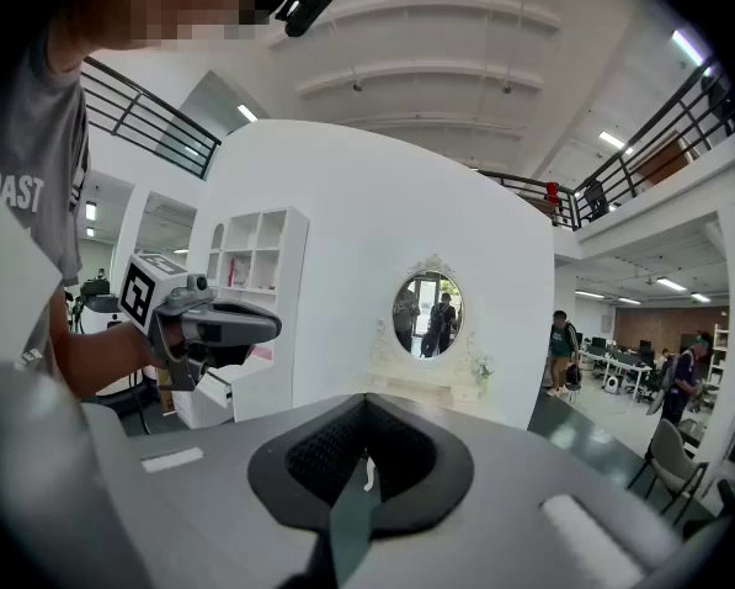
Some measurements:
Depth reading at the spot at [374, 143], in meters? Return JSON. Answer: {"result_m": 1.39}
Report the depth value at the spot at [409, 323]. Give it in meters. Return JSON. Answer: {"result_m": 1.21}
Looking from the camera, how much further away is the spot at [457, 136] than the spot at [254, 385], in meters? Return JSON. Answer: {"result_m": 2.81}
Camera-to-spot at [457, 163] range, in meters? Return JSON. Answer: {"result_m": 1.22}
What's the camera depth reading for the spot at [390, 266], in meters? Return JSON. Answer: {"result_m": 1.26}
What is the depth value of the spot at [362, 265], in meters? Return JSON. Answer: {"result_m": 1.31}
